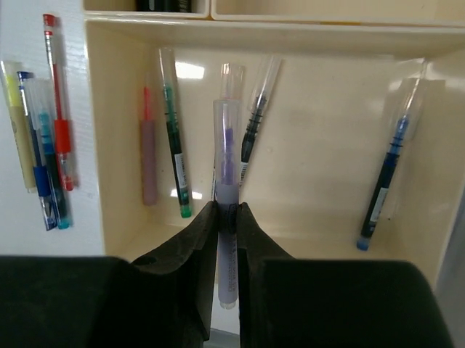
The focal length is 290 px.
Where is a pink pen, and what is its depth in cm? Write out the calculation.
Position in the image: (147, 122)
Edge pixels: (145, 85), (150, 205)
Span in pixels = sqrt((150 - 145)**2 + (205 - 85)**2) = 120 px
Physical span ~ 10.2 cm
Depth = focal length * physical span / span in pixels = 290 * 10.2 / 120 = 24.6 cm
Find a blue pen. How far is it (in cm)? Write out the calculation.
Position in the image: (381, 188)
Edge pixels: (361, 250), (417, 78)
Span in pixels = sqrt((417 - 361)**2 + (250 - 78)**2) = 181 px
Physical span ~ 14.2 cm
Depth = focal length * physical span / span in pixels = 290 * 14.2 / 181 = 22.8 cm
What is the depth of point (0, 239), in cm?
29.7
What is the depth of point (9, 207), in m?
0.285
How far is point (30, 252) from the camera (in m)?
0.297
